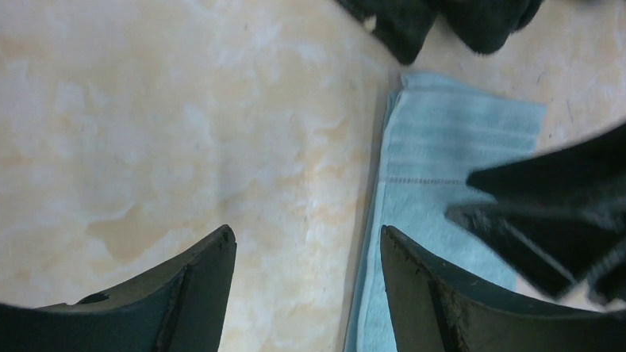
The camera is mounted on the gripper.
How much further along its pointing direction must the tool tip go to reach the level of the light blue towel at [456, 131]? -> 12.8 cm.
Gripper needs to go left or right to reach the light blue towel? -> Right, as far as I can tell.
